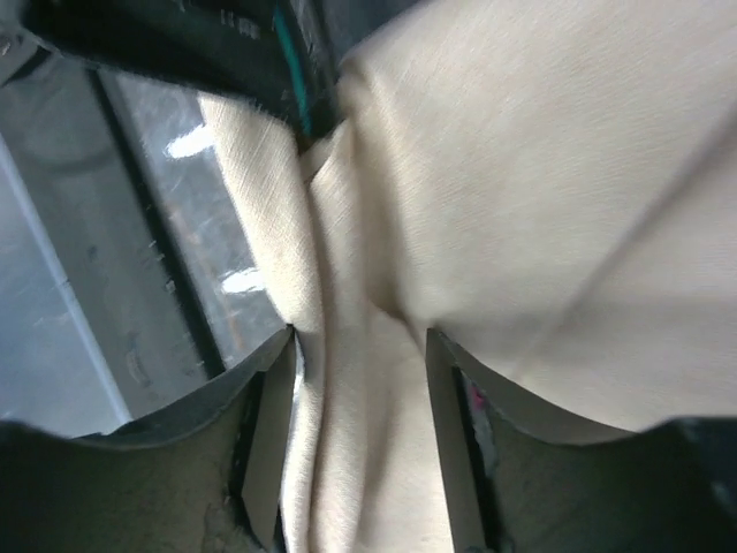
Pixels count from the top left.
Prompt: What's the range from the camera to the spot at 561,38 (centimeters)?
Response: 11.4

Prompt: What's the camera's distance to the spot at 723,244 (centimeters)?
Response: 11.2

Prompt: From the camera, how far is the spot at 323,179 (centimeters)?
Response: 14.0

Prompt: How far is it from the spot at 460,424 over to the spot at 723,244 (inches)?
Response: 3.2

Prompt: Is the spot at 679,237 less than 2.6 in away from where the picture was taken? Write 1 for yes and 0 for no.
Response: 0

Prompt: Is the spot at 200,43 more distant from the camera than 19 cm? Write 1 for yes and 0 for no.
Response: 0

